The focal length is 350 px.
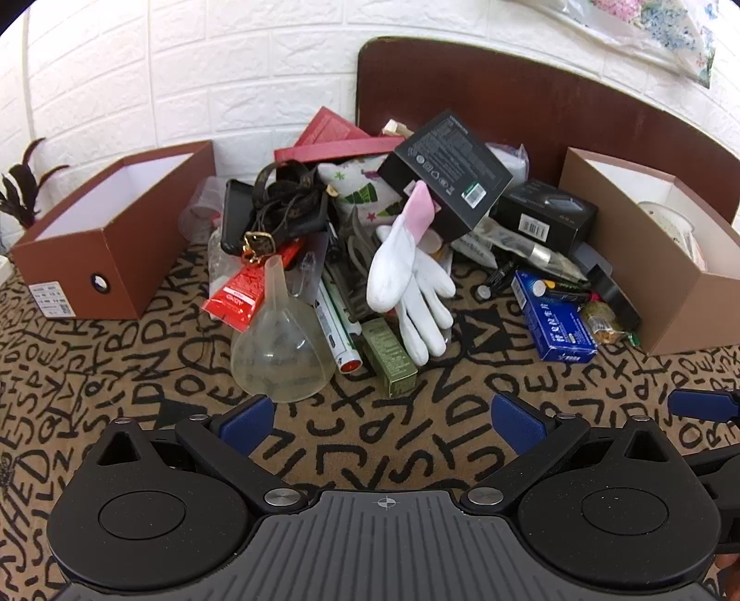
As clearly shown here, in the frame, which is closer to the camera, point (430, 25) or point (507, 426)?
point (507, 426)

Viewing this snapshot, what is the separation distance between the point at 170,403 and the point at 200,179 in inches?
12.78

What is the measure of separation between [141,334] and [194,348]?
0.071 metres

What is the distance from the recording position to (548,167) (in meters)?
0.461

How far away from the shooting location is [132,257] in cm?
27.0

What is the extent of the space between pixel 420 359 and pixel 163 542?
0.229 meters

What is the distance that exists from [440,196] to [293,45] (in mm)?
319

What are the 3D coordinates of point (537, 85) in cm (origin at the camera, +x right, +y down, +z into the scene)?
(21.8, -32.7, 37.7)

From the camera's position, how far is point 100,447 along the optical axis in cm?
6.6

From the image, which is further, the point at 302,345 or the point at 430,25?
the point at 430,25

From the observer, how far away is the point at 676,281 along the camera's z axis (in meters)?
0.248

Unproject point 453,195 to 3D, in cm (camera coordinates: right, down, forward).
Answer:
(6.1, -10.7, 29.2)

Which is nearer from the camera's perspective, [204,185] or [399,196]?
[399,196]

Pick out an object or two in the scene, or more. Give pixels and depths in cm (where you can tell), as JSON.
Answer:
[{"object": "bench", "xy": [139, 369], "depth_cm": 24.8}, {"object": "clear funnel", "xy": [282, 341]}]

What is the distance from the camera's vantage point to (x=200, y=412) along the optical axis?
8.99 inches

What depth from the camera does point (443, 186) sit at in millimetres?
289

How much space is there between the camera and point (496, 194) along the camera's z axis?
315 mm

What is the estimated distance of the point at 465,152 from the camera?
30.6 cm
